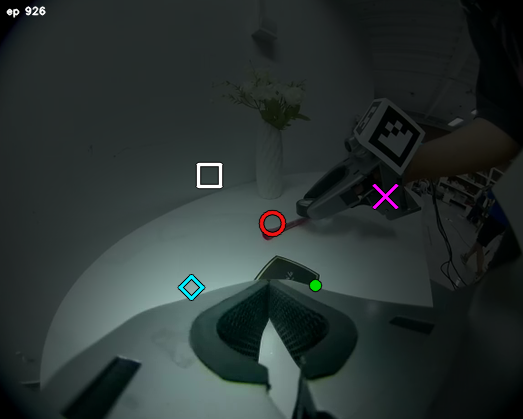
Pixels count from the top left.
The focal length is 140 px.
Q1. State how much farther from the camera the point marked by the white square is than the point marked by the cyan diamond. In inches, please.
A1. 9.8

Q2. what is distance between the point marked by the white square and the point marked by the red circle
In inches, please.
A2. 10.3

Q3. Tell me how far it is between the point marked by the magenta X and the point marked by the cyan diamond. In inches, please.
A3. 11.2

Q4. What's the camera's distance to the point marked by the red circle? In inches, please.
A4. 10.7

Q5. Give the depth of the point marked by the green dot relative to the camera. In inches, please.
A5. 5.2

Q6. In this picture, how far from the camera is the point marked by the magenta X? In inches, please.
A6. 5.6

